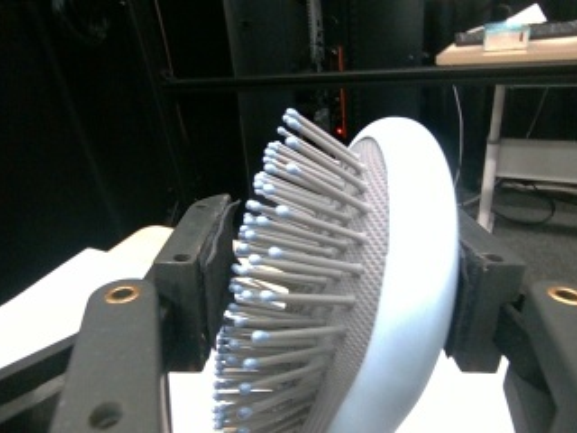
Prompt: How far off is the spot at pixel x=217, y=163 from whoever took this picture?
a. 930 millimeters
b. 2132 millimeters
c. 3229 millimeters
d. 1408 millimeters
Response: d

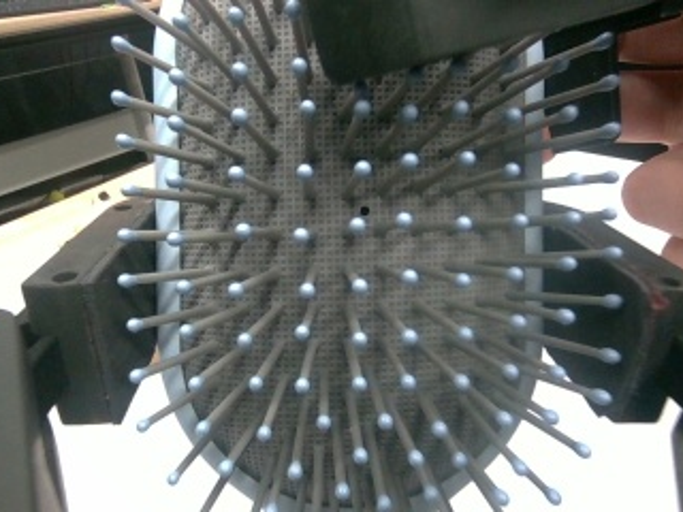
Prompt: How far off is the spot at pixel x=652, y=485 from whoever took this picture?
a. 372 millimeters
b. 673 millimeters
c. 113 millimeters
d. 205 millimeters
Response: d

